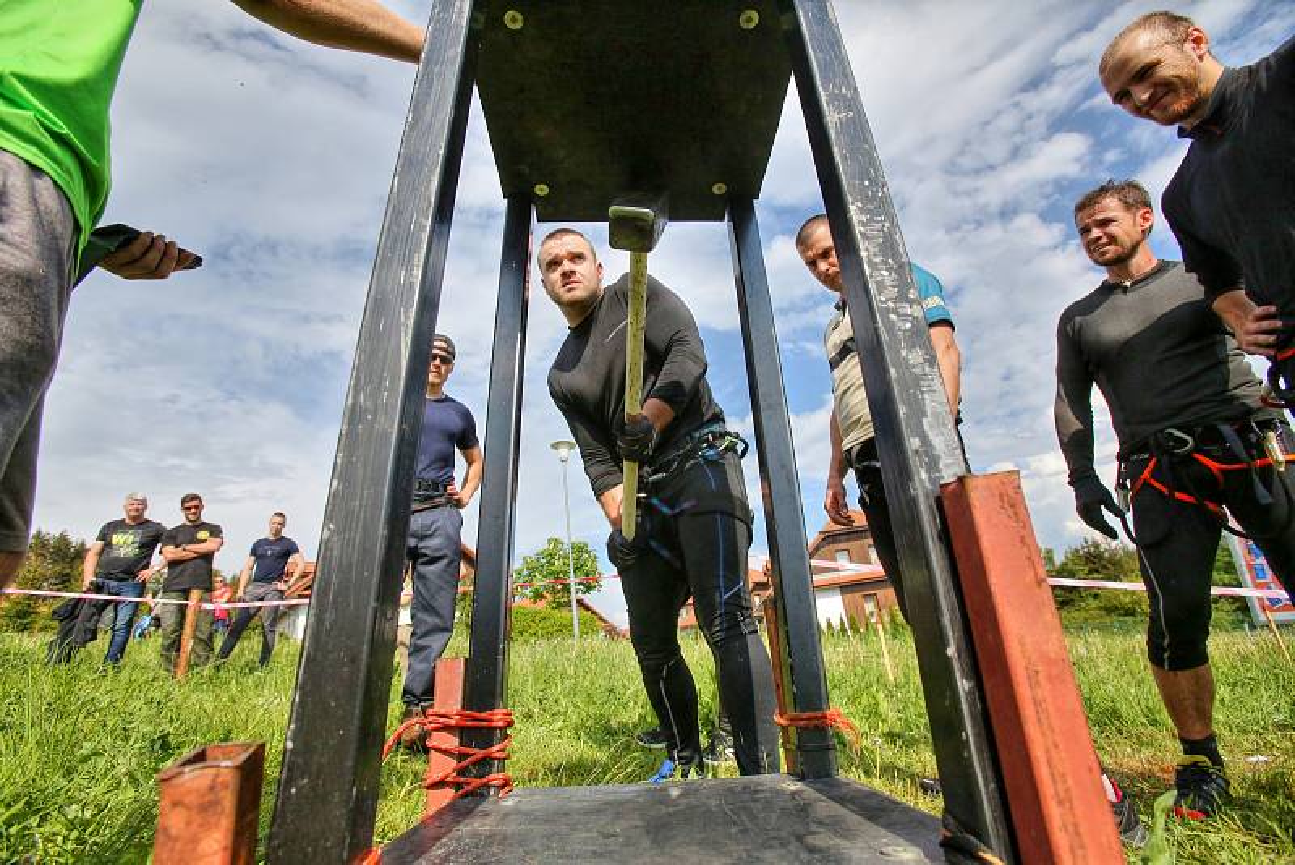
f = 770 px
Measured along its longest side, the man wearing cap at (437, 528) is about 1.81 m.
